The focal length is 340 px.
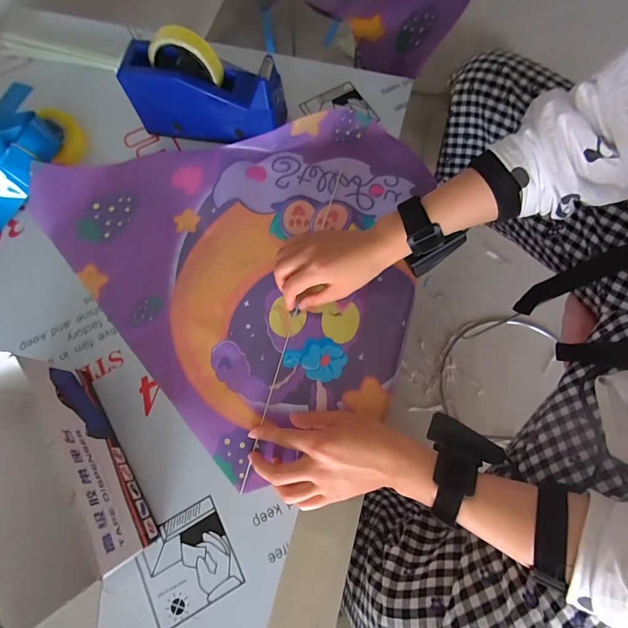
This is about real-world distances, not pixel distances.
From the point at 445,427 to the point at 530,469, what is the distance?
88mm

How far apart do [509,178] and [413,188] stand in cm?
17.8

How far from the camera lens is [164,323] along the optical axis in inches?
17.03

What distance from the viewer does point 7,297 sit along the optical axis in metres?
0.460

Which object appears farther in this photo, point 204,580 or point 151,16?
point 151,16

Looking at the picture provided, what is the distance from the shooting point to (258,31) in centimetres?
138.1

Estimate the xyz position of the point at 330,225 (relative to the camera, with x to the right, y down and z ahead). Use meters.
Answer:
(0.023, -0.120, 0.464)

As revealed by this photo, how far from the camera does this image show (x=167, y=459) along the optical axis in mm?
385

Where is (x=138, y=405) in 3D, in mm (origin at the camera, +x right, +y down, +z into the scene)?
(-206, 107, 403)

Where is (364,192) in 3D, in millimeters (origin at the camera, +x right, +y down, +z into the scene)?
(71, -172, 484)

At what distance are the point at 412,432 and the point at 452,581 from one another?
52.7 centimetres

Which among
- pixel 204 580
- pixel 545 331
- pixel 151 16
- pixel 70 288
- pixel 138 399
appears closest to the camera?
pixel 204 580

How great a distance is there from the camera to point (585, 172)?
0.303 metres

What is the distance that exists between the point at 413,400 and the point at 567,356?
0.496m

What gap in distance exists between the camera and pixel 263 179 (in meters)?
0.502

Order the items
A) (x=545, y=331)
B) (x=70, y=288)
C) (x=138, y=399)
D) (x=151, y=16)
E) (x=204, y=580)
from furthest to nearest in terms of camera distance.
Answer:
(x=151, y=16), (x=545, y=331), (x=70, y=288), (x=138, y=399), (x=204, y=580)

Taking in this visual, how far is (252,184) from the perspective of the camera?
1.606 ft

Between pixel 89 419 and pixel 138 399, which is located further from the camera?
pixel 138 399

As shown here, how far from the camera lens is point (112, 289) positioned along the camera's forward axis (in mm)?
451

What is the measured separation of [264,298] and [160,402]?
0.575ft

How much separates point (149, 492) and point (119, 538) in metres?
0.072

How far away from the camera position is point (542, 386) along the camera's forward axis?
2.776 ft

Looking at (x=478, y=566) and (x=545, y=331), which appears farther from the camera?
(x=545, y=331)
